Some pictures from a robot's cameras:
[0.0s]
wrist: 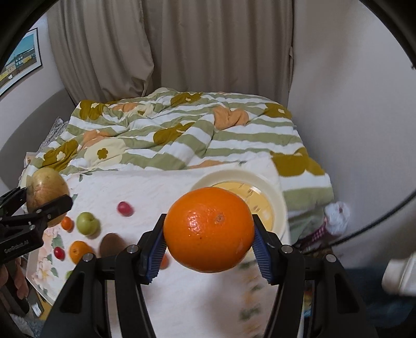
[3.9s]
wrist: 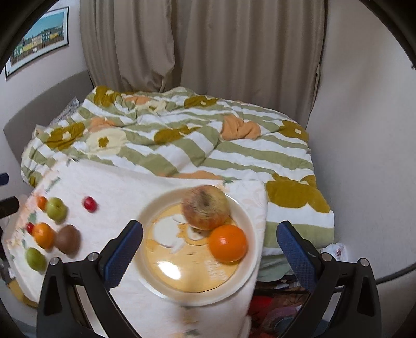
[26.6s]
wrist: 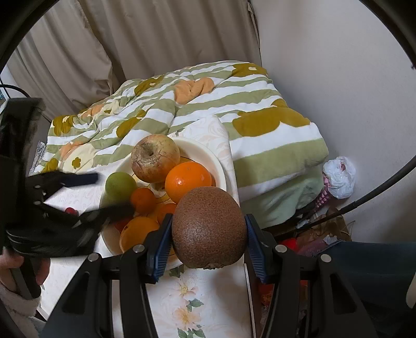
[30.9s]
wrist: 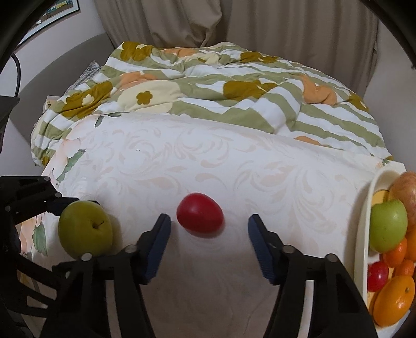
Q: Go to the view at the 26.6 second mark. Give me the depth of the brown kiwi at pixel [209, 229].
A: ~9.1 centimetres.
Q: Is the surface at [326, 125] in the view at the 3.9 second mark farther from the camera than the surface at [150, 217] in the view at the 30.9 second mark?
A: Yes.
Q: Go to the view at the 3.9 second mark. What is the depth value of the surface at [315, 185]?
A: ~51.8 centimetres.
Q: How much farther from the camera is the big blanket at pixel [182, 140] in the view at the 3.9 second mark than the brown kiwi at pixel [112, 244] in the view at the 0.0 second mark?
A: 38.9 centimetres.
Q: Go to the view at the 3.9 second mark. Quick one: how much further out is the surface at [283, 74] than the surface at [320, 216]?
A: ~58.0 centimetres.
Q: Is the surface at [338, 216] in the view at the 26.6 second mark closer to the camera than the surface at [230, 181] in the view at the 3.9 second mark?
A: No.
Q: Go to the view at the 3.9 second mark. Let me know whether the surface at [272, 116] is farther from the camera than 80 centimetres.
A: Yes.
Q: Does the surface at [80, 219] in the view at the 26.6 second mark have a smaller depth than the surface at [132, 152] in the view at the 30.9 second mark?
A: Yes.
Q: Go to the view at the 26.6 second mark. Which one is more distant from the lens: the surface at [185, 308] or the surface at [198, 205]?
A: The surface at [185, 308].
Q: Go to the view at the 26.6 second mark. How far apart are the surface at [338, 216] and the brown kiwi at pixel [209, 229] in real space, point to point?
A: ~71.0 centimetres.
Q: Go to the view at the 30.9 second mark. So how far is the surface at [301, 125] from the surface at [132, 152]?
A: ~49.3 centimetres.
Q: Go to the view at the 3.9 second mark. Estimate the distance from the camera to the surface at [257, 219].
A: ~26.7 centimetres.
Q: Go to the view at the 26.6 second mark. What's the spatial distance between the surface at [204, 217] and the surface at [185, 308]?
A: ~15.1 centimetres.
